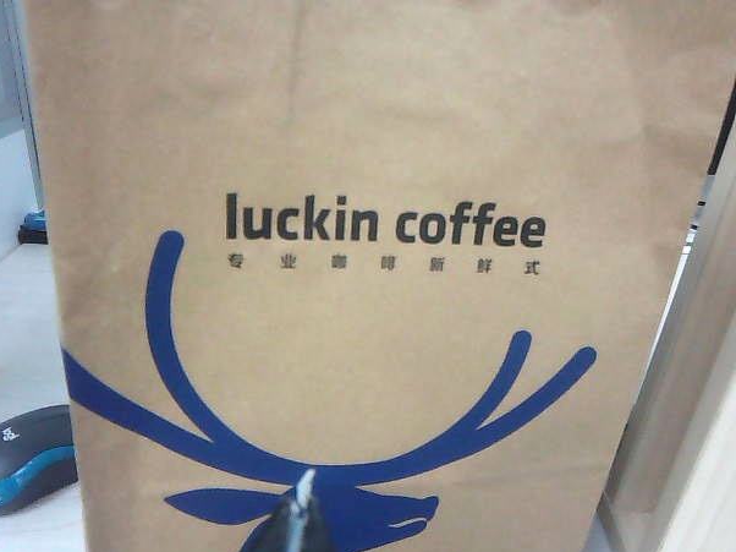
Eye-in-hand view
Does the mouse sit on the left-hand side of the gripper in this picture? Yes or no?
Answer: yes
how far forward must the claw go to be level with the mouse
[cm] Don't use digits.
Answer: seventeen centimetres
